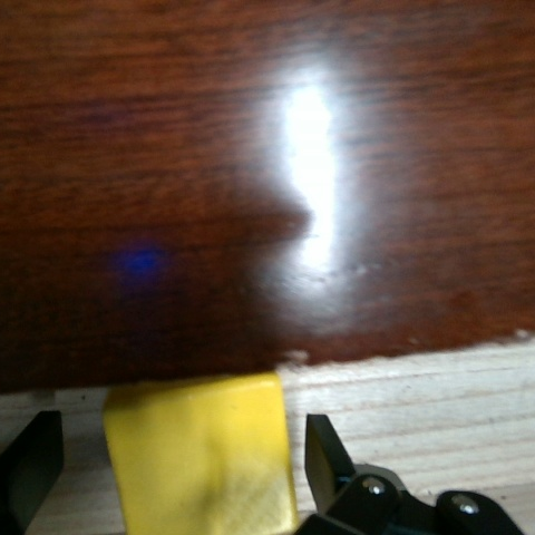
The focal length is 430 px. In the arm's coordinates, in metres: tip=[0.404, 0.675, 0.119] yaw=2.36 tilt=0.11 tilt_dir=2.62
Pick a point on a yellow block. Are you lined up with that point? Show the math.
Yellow block: pixel (200, 456)
Spot straight below the gripper: (188, 426)
Offset right in the image ≈ 0.001 m
Offset up in the image ≈ 0.011 m (measured parallel to the ground, though from here the point appears below the landing spot)
Image right, in the arm's axes = (cos(yaw), sin(yaw)) = (cos(2.36), sin(2.36)) = (-0.710, 0.704)
Image up, in the arm's axes = (-sin(yaw), cos(yaw)) = (-0.704, -0.710)
Move = offset right * image right + offset up * image up = 0.001 * (-0.710, 0.704) + 0.011 * (-0.704, -0.710) = (-0.008, -0.007) m
Goal = tip + move = (0.404, 0.675) + (-0.008, -0.007) = (0.396, 0.668) m
Distance to move = sqrt((-0.008)^2 + (-0.007)^2) = 0.011 m
Lined up (within 0.02 m)? 0.011 < 0.02, so yes
